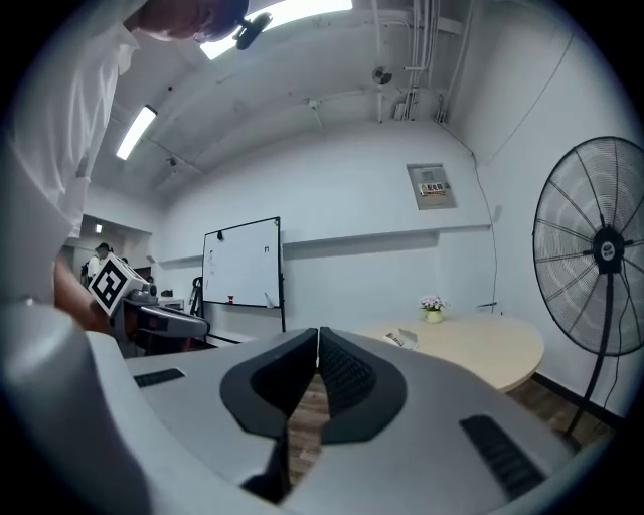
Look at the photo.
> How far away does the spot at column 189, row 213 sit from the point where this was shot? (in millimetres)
2214
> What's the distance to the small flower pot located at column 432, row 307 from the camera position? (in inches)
32.3
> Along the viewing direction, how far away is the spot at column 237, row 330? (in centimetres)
171.3
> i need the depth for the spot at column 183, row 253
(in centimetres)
206.3
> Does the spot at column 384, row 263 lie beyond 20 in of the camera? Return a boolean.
true
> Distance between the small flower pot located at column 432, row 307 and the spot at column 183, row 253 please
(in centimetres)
331.9
